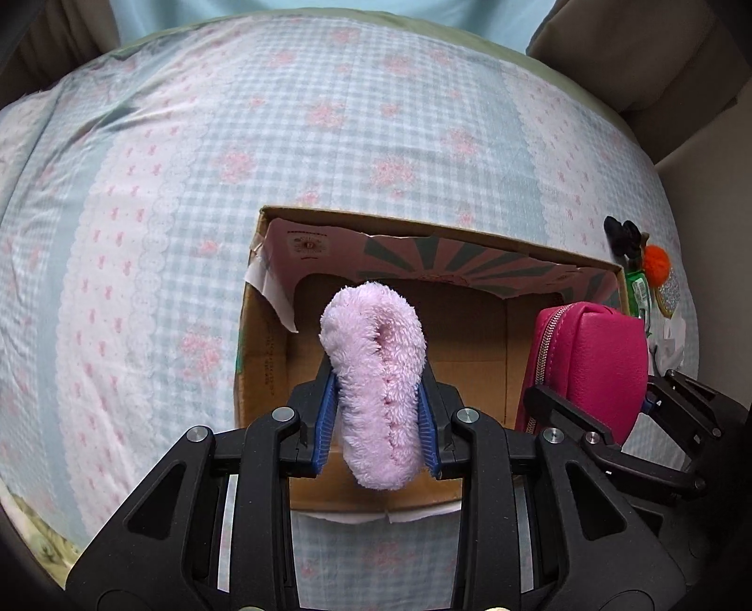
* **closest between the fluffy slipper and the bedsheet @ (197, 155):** the fluffy slipper
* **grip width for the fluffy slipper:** 1.1 in
